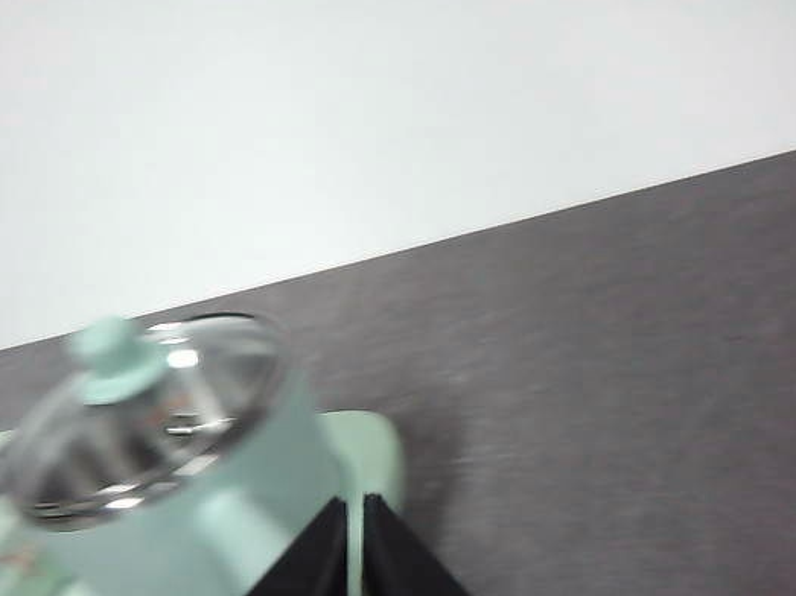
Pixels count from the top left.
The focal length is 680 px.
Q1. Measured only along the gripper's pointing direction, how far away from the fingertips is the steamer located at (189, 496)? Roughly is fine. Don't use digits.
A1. one hundred forty-three millimetres

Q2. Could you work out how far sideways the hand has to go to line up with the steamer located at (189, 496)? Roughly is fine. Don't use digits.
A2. left: sixty-nine millimetres

